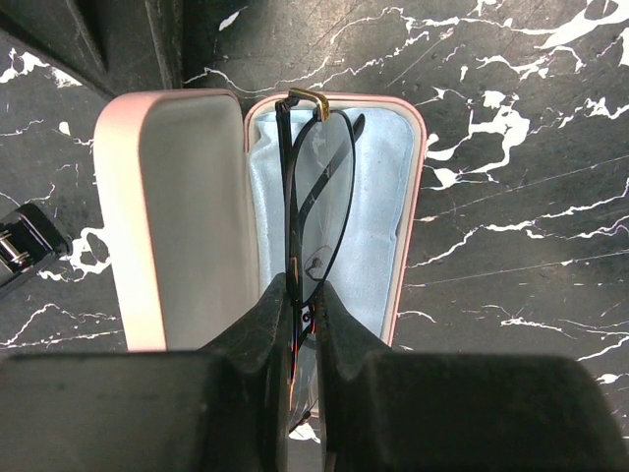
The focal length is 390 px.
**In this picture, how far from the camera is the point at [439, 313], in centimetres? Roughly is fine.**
That's 19 centimetres.

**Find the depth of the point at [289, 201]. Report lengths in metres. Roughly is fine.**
The depth is 0.14 metres.

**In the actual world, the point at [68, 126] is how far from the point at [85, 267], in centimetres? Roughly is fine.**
roughly 8 centimetres

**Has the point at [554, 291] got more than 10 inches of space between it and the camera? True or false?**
false

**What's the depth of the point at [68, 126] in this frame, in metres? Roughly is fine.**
Roughly 0.18 metres from the viewpoint.

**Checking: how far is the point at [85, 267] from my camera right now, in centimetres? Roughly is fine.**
21 centimetres, roughly.

